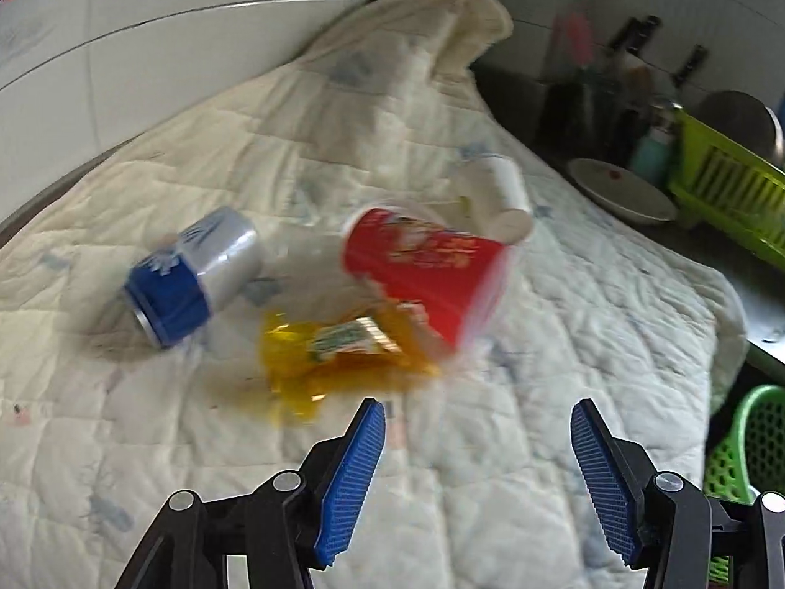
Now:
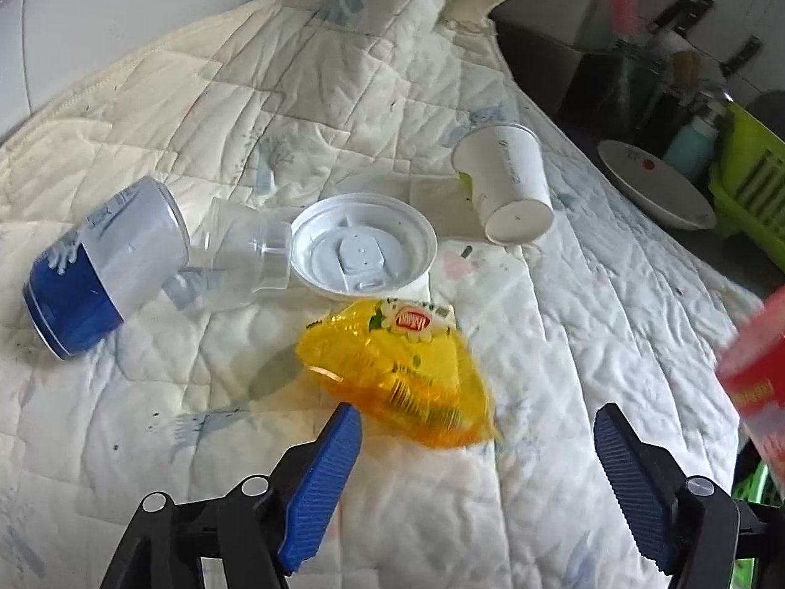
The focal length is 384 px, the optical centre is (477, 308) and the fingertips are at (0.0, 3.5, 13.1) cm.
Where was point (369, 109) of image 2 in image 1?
[384, 152]
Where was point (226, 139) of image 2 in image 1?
[273, 180]
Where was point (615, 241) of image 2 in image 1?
[587, 238]
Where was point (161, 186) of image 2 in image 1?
[239, 212]
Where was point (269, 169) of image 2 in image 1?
[310, 203]
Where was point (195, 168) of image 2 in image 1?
[250, 203]
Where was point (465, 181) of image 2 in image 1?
[463, 203]
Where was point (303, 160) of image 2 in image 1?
[337, 195]
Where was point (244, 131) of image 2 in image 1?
[286, 174]
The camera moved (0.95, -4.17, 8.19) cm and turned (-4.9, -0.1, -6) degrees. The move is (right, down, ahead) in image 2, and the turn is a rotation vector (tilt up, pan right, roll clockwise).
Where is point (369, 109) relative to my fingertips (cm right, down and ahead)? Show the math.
In image 1: (384, 152)
Lens distortion: too large to triangulate
Depth by eye ≈ 26.9 cm
Right of the camera ≈ -8.7 cm
Down from the camera ≈ -16.0 cm
Offset = (right, down, depth) - fingertips = (-8.7, -16.0, 26.9) - (0.0, 3.5, 13.1) = (-8.7, -19.5, 13.8) cm
If I closed now, would that point be between the fingertips? no
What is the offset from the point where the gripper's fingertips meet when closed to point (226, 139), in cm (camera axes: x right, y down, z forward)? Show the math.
In image 1: (273, 180)
Lens distortion: too large to triangulate
Depth by eye ≈ 22.6 cm
Right of the camera ≈ -19.2 cm
Down from the camera ≈ -13.0 cm
Offset = (right, down, depth) - fingertips = (-19.2, -13.0, 22.6) - (0.0, 3.5, 13.1) = (-19.2, -16.5, 9.5) cm
If I closed now, would that point be between the fingertips? no
